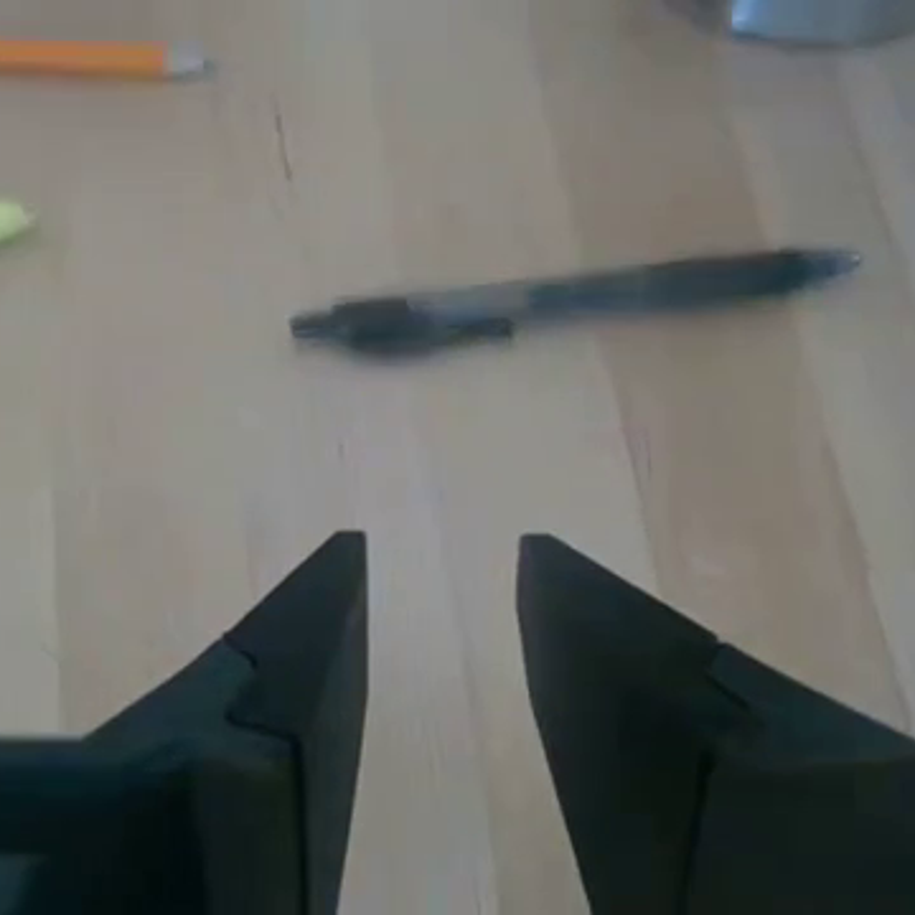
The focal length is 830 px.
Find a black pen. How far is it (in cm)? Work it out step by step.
Position in the image: (573, 296)
Endpoints: (299, 337), (852, 271)
Apparent span = √((852 − 299)² + (337 − 271)²) = 557 px
Real span ≈ 13.5 cm
Distance from the camera = focal length × real span / apparent span = 830 × 13.5 / 557 = 20.1 cm
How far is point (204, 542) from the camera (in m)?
0.190
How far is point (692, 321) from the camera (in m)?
0.199
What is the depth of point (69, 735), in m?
0.179
